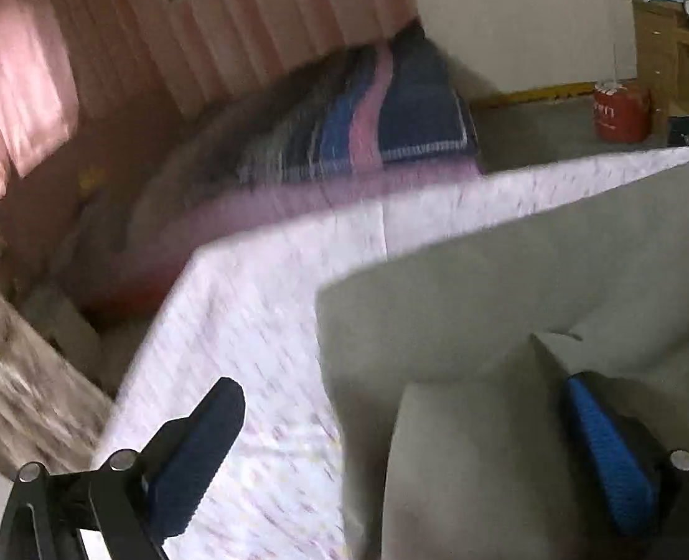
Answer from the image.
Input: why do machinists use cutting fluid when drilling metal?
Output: It cools and lubricates the cut, so the bit lasts longer and the finish is better.
Input: Distance of the spot at (312, 74) from the lens?
Output: Approx. 2.0 meters.
Input: distance from the point at pixel (249, 323) to the spot at (87, 127)?
Output: Approx. 2.8 meters.
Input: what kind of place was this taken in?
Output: Indoors, in a lived-in room
Input: How much distance separates the camera from the spot at (229, 27)?
Output: Approx. 2.5 meters.
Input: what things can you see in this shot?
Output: A grey-green cloth on a white patterned sheet, a striped blanket, pink curtains, a red container, wooden drawers and two gripper fingers.
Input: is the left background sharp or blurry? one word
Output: Blurry
Input: The spot at (226, 14) is how far from the camera?
Output: Approx. 2.4 meters.
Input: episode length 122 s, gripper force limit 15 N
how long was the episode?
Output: 122 s
